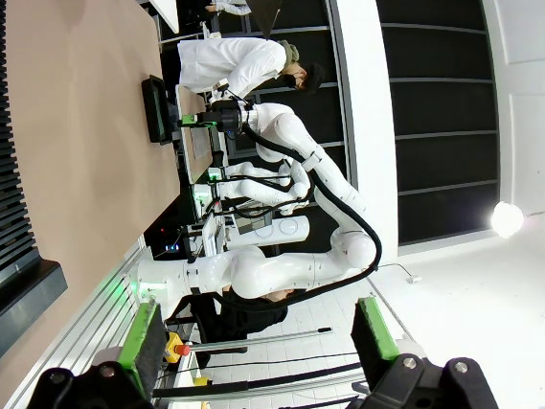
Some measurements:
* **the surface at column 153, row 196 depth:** 0.82 m.
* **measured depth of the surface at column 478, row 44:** 4.62 m.
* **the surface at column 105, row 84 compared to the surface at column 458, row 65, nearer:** The surface at column 105, row 84.
